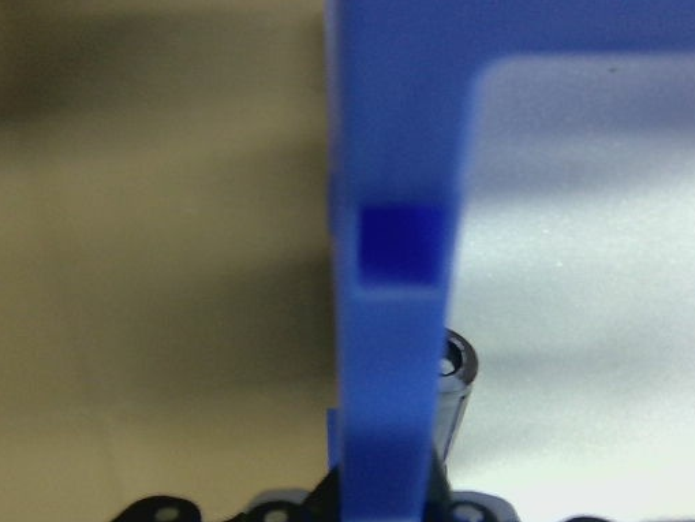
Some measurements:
the spot at (4, 495) camera depth: 31.0 centimeters.
the spot at (213, 36) vs the spot at (286, 437) nearer camera: The spot at (213, 36).
the spot at (286, 437) to the spot at (127, 450) straight line: 7.9 centimeters.
the spot at (78, 354) distance from viewpoint: 28.3 centimeters.
